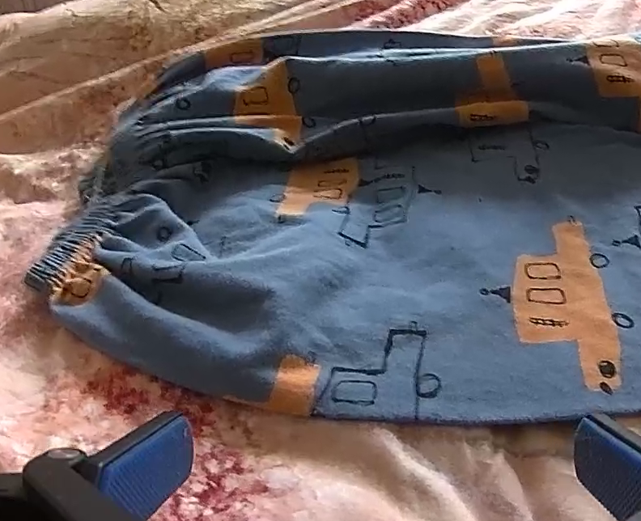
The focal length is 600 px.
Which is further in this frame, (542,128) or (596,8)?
(596,8)

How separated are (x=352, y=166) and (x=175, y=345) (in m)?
0.17

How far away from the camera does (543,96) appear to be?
0.35 m

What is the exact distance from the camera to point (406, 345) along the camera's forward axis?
25.2cm

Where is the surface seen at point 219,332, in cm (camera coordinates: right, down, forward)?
(-4.4, 3.1, 26.1)

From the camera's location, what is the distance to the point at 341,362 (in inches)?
9.78

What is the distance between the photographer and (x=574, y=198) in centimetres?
31.1

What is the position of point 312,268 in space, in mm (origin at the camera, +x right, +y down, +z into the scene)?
(-4, 4, 278)

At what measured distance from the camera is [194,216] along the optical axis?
35.5cm

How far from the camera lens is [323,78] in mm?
393

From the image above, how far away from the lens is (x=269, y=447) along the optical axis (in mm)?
229

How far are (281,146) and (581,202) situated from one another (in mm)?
183

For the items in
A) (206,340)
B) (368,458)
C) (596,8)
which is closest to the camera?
(368,458)

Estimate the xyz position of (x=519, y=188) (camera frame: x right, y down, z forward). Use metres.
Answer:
(0.112, -0.041, 0.326)

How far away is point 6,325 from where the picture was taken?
30.8 cm

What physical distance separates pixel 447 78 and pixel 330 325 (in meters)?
0.19

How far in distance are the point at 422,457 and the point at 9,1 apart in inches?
85.30

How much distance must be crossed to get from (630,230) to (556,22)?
0.815 ft

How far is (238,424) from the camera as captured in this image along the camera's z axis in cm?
24.0

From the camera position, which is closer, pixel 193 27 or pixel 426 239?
pixel 426 239

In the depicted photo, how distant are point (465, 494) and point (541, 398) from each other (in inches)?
2.02

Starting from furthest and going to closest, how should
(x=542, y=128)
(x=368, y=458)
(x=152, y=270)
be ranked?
(x=542, y=128) > (x=152, y=270) > (x=368, y=458)
